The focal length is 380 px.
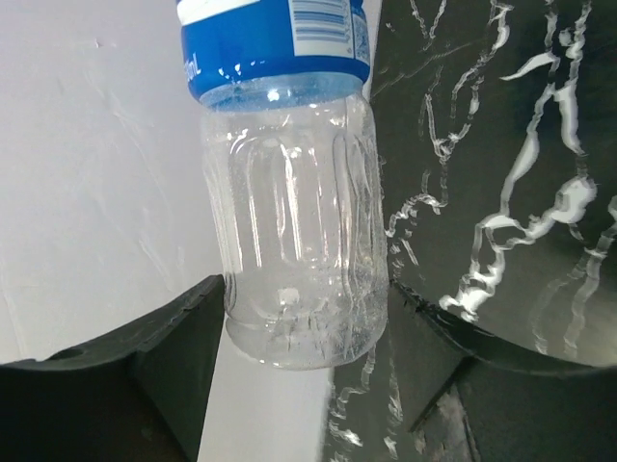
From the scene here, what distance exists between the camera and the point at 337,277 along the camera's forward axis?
0.132 m

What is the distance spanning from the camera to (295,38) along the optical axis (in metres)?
0.111

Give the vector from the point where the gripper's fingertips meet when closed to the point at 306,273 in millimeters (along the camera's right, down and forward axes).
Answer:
(1, -6, -20)

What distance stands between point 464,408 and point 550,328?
0.130 meters

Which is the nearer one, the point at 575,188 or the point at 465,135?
the point at 575,188

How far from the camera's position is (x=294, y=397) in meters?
0.369

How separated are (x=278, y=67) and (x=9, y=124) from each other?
0.173 metres

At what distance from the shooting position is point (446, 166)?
0.213m

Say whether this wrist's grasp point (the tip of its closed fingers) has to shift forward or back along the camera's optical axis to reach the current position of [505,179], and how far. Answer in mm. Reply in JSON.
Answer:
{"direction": "forward", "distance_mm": 36}

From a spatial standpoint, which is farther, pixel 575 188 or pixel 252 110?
pixel 575 188

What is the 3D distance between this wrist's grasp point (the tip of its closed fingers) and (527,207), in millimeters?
114

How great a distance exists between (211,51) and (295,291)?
0.081m

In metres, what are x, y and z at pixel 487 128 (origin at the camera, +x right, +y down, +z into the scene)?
(0.091, -0.054, 0.191)

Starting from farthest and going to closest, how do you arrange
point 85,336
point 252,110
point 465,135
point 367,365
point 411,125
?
point 367,365
point 85,336
point 411,125
point 465,135
point 252,110

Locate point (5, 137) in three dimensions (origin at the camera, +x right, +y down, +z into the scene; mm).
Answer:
(-162, -52, 198)

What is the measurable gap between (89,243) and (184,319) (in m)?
0.176

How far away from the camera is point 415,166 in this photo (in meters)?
0.232

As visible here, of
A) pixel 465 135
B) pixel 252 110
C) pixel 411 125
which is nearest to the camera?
pixel 252 110

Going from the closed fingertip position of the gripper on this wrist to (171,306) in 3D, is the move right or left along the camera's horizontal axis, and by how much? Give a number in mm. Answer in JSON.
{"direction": "left", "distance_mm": 38}

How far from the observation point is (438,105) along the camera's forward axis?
0.701 feet

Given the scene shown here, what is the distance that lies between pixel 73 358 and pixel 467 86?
0.682ft

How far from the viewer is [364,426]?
0.977 feet

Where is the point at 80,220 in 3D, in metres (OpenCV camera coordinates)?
(-0.142, -0.008, 0.230)

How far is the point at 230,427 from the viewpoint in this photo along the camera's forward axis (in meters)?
0.348

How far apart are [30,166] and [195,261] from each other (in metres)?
0.116

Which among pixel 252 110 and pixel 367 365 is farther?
pixel 367 365

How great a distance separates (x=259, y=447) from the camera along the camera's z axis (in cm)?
37.6
